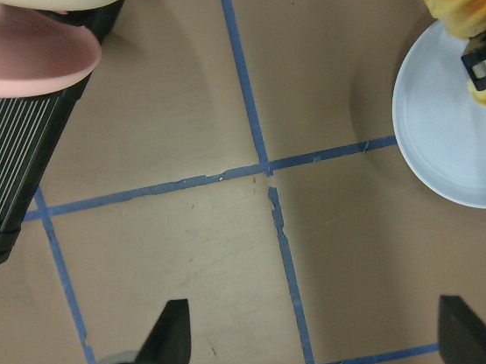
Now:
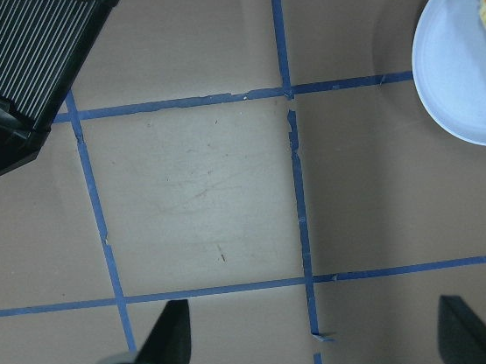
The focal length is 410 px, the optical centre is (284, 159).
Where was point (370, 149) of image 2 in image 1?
[362, 221]
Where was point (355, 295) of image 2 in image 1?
out of view
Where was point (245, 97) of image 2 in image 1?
[221, 178]
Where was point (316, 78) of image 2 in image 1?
[294, 151]
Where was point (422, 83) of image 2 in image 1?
[409, 147]
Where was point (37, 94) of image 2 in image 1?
[3, 195]
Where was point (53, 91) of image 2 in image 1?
[19, 190]
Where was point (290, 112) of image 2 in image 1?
[270, 189]
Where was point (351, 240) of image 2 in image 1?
[353, 322]
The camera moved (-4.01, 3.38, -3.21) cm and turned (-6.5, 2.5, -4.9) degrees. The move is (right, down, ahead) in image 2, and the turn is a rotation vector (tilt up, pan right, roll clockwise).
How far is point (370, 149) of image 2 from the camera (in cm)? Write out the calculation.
Match in image 1: (362, 221)
Lens distortion: small
Corrected for the turn = (362, 221) rotated by (6.5, -2.5, 4.9) degrees = (339, 179)
Parallax in x = 339 − 370 = -31 px
Pixels from centre = 339 − 284 = 55 px
Depth = (focal length × move right − pixels from centre × move ahead) / parallax = (410 × (-4.01) − 55 × (-3.21)) / (-31) = (-1644.1 − (-176.55)) / (-31) = -1467.55 / (-31) = 47.3 cm
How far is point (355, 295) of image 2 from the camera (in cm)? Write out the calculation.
Match in image 1: out of view, so can't triangulate
Depth ≈ 53.6 cm
